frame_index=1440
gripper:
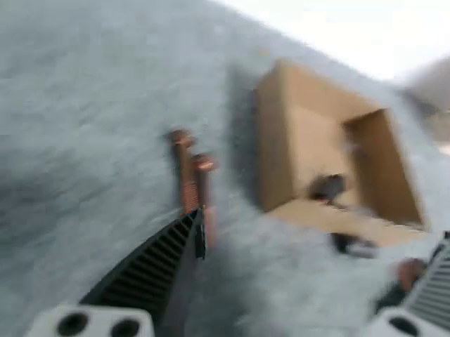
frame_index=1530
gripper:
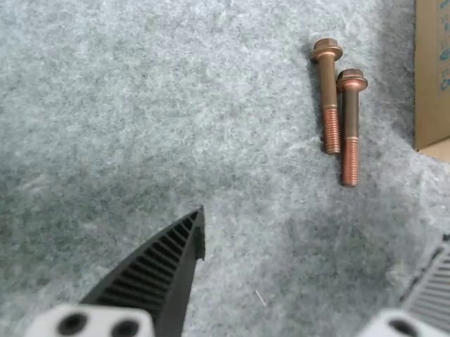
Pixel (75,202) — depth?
About 153 millimeters
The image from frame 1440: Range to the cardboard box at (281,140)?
About 274 millimeters
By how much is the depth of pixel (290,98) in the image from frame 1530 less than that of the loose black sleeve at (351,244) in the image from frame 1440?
90 millimeters
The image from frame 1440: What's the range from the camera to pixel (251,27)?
About 460 millimeters
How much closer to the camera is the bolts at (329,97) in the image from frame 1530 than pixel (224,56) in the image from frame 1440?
186 millimeters
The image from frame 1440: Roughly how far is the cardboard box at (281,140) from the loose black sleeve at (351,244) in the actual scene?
About 119 millimeters
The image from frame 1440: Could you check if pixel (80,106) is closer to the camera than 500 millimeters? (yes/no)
Yes
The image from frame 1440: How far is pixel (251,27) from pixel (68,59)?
About 278 millimeters
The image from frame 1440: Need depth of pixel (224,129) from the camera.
About 318 millimeters
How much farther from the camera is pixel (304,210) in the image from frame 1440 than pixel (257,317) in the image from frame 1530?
93 millimeters
